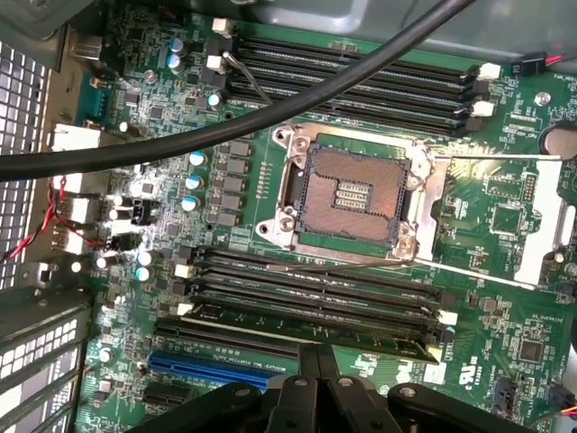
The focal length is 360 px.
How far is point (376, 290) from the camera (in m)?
0.210
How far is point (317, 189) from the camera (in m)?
0.208
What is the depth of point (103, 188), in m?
0.208
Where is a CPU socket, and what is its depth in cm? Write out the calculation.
Pixel: (337, 193)
Edge pixels: (281, 183), (430, 210)
Span in the image = √((430 - 281)² + (210 - 183)²) = 151 px
Physical span ≈ 8.6 cm
Distance = focal length × physical span / span in the image = 360 × 8.6 / 151 = 20.5 cm
